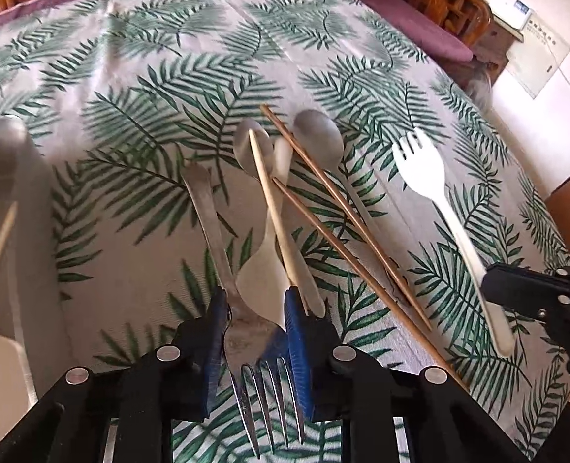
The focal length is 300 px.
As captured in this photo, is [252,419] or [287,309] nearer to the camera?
[287,309]

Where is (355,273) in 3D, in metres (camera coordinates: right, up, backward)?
(0.046, -0.027, -0.192)

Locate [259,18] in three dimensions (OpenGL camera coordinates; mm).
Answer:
(-29, 293, -342)

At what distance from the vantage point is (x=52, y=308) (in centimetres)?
11.9

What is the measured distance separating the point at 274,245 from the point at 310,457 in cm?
12.7

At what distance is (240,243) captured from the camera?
0.18 metres

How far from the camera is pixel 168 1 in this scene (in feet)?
1.09

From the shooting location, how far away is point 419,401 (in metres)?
0.07

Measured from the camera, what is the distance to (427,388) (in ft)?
0.22

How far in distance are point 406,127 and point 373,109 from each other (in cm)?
4.0

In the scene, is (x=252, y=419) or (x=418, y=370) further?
(x=418, y=370)

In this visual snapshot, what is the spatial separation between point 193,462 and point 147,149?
20.5cm

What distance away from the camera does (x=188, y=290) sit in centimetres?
16.1

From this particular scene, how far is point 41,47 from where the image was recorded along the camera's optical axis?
23.4cm

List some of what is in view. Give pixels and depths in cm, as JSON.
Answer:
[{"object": "leaf-print tablecloth", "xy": [158, 92], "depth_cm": 22.8}, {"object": "metal fork", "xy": [264, 398], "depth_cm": 14.4}, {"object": "white plastic spoon", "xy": [261, 274], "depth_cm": 16.9}]

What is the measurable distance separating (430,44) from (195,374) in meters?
1.08

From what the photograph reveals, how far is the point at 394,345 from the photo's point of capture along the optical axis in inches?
6.87

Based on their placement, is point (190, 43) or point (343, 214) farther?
point (190, 43)
